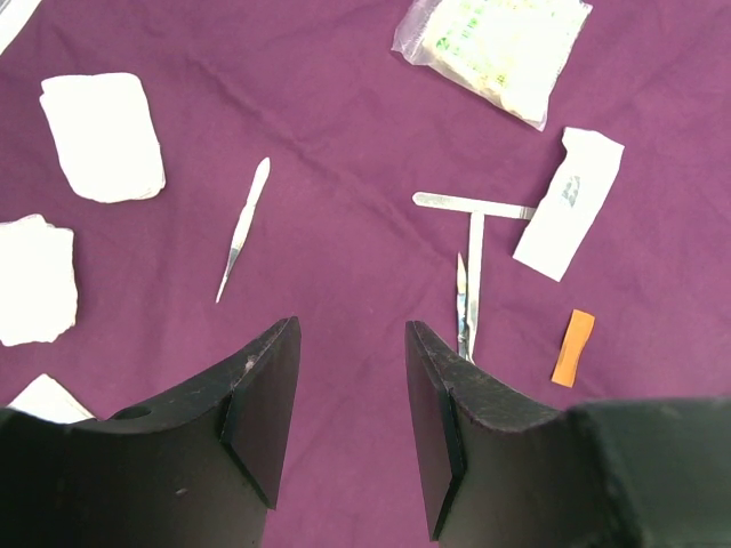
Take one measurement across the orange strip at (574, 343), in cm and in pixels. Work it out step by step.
Real size ≈ 5.9 cm
Endpoints: (562, 384), (584, 313)
Size in the image = sqrt((584 - 562)^2 + (384 - 313)^2) = 74 px
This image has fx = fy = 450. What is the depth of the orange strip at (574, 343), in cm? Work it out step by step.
Depth = focal length * real size / size in the image = 450 * 5.9 / 74 = 35.9 cm
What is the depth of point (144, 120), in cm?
27.0
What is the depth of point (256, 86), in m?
0.285
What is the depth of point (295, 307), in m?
0.310
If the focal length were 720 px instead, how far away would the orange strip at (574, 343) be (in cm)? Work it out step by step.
Depth = focal length * real size / size in the image = 720 * 5.9 / 74 = 57.4 cm
